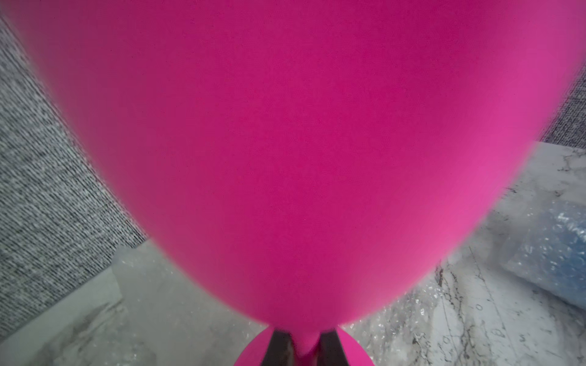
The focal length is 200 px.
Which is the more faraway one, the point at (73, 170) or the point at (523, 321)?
point at (73, 170)

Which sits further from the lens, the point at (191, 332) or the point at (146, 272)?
point at (146, 272)

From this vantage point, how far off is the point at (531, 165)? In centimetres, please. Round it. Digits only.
35

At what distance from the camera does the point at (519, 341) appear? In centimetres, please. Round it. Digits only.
19

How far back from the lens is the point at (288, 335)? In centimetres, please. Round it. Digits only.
7

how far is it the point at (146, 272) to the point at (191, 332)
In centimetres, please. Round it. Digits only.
12

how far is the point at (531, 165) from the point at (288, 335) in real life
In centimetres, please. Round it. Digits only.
50

